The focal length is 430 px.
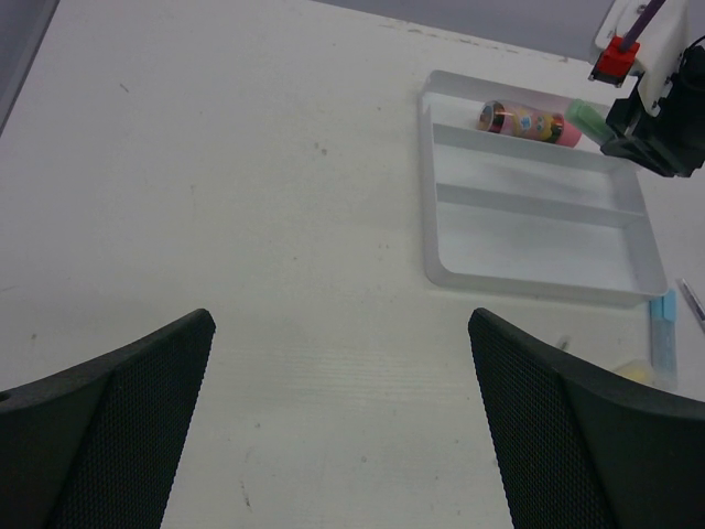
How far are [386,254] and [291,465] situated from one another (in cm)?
21.3

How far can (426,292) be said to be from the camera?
0.43 m

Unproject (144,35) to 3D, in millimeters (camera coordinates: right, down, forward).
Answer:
(-243, -263, 480)

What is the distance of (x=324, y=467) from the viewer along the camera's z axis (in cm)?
34.9

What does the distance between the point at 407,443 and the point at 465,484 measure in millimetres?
61

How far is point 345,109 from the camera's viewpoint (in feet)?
1.64

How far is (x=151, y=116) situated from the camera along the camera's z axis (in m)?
0.44

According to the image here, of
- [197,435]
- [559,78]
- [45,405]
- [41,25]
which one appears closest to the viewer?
[45,405]

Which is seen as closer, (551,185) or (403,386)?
(403,386)

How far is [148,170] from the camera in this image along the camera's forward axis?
0.42 meters

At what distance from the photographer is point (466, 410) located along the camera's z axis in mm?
392

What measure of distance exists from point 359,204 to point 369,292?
9.8 cm

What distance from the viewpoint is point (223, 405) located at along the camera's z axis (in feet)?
1.15

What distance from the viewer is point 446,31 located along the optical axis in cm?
59.6

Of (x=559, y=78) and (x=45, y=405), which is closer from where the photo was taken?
(x=45, y=405)

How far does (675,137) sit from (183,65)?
1.589 ft

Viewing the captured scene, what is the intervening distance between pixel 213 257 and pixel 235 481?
19.2 cm

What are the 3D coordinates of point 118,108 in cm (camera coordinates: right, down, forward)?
(-24.9, -16.4, 43.8)

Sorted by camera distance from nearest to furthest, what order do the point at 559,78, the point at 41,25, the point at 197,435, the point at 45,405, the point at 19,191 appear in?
the point at 45,405
the point at 197,435
the point at 19,191
the point at 41,25
the point at 559,78

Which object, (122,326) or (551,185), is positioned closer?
(122,326)

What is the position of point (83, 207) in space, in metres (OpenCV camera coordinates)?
(-0.253, -0.055, 0.390)

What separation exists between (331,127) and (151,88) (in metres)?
0.20

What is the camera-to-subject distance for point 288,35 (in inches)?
20.76
